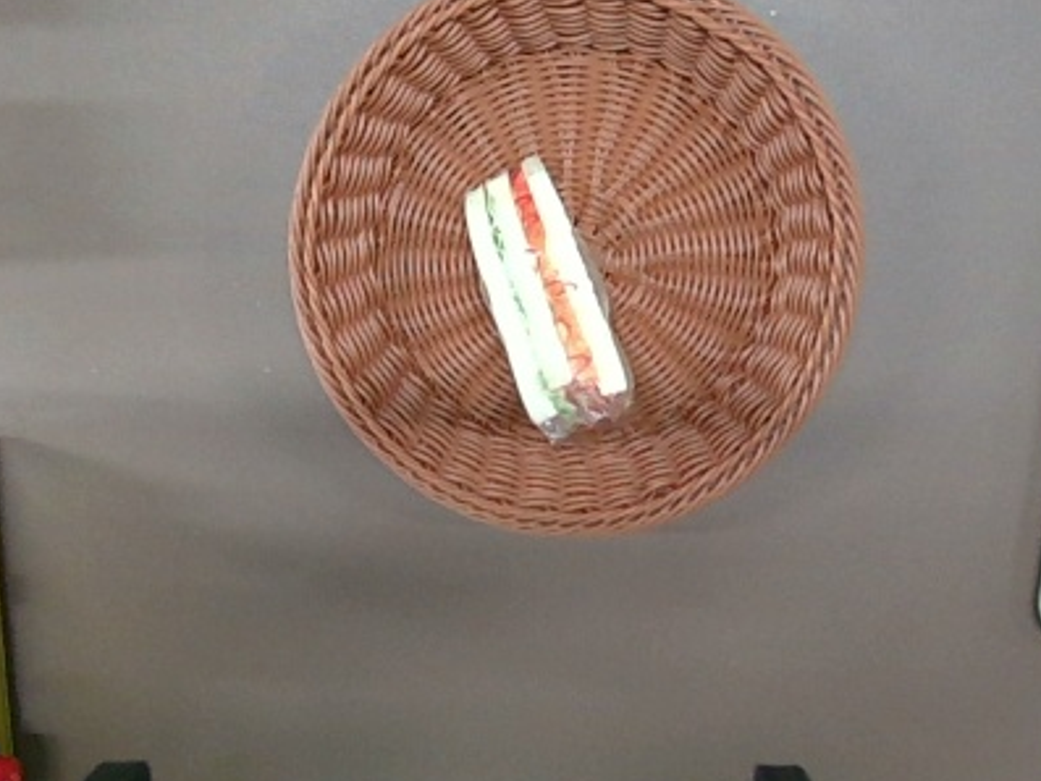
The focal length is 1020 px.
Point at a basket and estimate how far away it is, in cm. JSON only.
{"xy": [690, 140], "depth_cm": 54.2}
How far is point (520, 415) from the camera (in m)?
0.589
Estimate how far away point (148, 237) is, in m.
0.582
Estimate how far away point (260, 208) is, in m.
0.575
